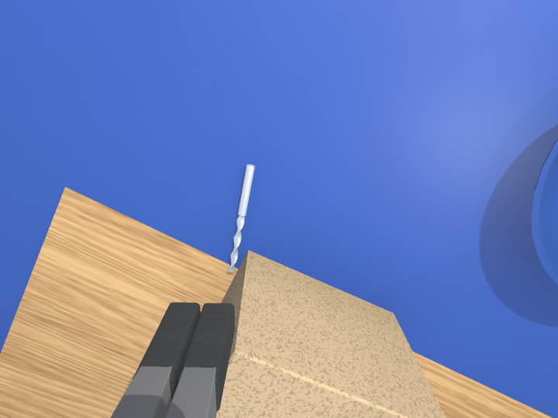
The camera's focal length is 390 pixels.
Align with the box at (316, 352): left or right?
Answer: Right.
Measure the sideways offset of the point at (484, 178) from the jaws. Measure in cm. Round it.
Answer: 13 cm right.
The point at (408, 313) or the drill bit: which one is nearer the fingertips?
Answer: The drill bit.
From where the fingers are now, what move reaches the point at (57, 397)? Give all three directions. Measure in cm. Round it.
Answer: 11 cm left / 11 cm down / 8 cm forward.
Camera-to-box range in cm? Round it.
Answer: 15 cm.
